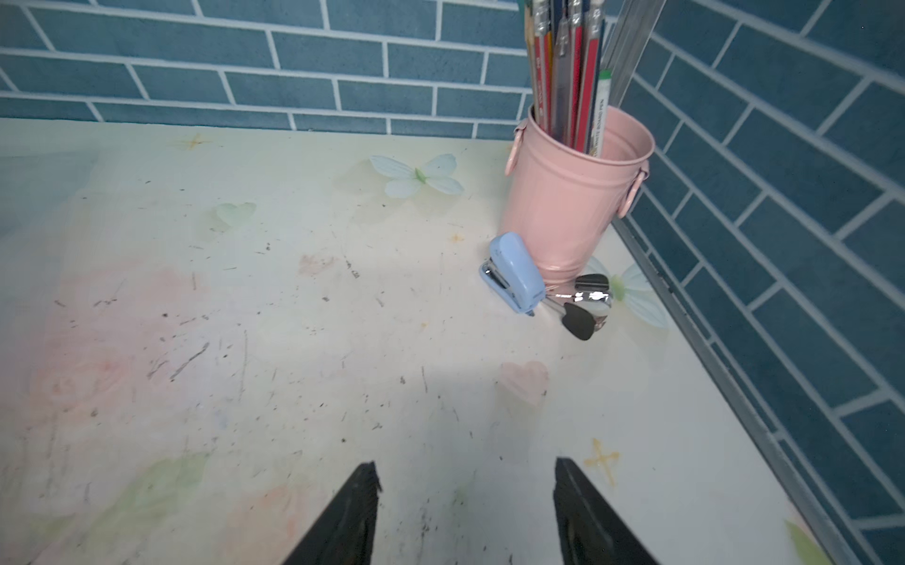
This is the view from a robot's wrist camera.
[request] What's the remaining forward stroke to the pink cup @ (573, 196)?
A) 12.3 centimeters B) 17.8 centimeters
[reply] B) 17.8 centimeters
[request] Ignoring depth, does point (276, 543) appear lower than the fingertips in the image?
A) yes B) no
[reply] A) yes
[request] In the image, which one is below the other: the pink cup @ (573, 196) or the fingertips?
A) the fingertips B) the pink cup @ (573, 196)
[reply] A) the fingertips
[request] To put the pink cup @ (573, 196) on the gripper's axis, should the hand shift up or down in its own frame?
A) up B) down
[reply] A) up
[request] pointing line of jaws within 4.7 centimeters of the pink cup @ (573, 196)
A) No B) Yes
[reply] A) No
